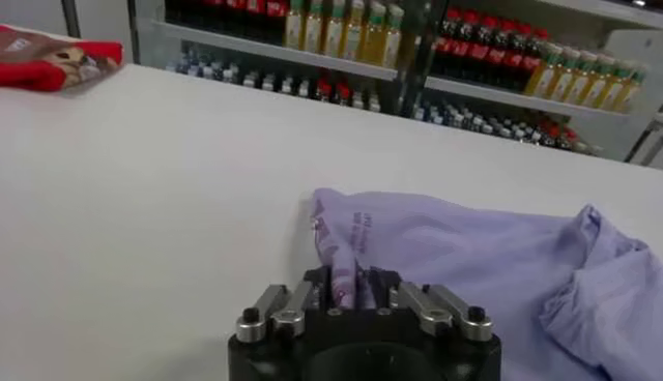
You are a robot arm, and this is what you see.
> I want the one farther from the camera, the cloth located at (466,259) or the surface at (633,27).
surface at (633,27)
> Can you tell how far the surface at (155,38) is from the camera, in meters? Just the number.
1.24
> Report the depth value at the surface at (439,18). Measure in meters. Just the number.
1.11
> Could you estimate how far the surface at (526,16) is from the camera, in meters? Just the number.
1.49
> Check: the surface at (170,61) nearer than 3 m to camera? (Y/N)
Y
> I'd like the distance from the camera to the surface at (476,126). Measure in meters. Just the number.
1.39
